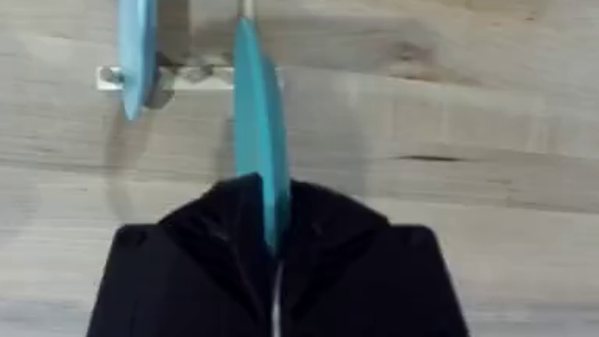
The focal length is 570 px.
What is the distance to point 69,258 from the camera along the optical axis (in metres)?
0.396

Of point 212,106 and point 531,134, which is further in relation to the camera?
point 531,134

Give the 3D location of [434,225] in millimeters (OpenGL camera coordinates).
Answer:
(104, -44, -453)

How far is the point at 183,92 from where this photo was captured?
15.56 inches

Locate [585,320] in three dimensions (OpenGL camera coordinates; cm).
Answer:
(23.9, -12.7, -49.7)

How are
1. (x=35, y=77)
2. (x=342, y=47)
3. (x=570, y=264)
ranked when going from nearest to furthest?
(x=35, y=77) < (x=342, y=47) < (x=570, y=264)

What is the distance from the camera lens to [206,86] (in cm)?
38.3

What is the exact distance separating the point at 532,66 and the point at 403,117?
0.366 feet

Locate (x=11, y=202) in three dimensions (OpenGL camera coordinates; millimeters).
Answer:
(-197, -23, -382)

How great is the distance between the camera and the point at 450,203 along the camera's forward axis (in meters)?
0.453

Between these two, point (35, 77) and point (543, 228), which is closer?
point (35, 77)

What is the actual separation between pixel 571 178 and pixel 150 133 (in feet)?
1.096

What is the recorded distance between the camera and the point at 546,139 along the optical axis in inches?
18.21

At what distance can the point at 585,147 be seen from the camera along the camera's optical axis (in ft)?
1.546

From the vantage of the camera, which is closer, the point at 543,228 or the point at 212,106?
the point at 212,106

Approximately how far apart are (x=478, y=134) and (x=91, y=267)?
30.5cm

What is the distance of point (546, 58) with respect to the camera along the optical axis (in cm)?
45.2

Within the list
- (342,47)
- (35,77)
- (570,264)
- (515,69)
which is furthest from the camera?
(570,264)

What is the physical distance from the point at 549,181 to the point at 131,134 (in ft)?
1.075

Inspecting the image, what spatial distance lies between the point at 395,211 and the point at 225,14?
0.195 m

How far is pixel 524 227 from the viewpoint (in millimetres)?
471

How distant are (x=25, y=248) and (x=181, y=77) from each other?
0.531 ft

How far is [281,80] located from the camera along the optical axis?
0.410 m
